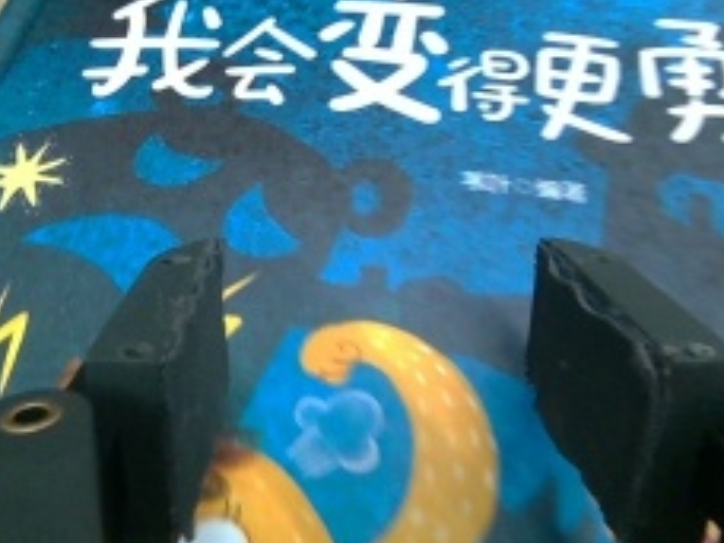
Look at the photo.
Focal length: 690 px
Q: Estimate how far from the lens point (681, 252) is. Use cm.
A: 12.4 cm
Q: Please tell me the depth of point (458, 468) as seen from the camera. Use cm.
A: 10.6 cm
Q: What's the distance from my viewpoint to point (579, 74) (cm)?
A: 14.4 cm
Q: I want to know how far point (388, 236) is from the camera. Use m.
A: 0.126 m
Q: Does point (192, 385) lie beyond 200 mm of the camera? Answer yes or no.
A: no
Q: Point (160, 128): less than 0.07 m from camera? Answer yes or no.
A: no
